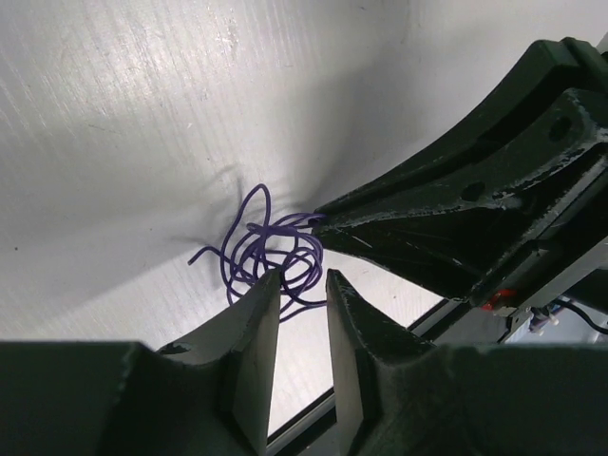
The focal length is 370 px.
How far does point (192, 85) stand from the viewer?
13.7 centimetres

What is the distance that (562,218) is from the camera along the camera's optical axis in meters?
0.133

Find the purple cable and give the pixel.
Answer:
(270, 249)

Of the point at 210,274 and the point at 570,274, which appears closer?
the point at 570,274

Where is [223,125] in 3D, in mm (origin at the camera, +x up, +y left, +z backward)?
(43, 33, -149)

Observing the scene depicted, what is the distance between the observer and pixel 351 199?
17.3 centimetres

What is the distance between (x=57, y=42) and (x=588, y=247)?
186mm

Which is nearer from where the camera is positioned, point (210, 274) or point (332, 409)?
point (210, 274)

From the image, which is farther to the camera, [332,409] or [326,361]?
[332,409]

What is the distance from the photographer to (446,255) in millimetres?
164

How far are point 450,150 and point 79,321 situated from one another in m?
0.163

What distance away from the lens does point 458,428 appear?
0.098ft

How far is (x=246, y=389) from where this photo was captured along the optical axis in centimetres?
6.6

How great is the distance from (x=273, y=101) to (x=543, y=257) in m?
0.125

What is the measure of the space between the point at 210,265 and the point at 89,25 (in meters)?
0.099

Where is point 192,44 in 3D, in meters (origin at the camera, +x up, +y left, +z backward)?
(0.068, 0.041, -0.132)

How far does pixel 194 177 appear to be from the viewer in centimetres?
15.0

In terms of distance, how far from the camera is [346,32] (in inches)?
6.53
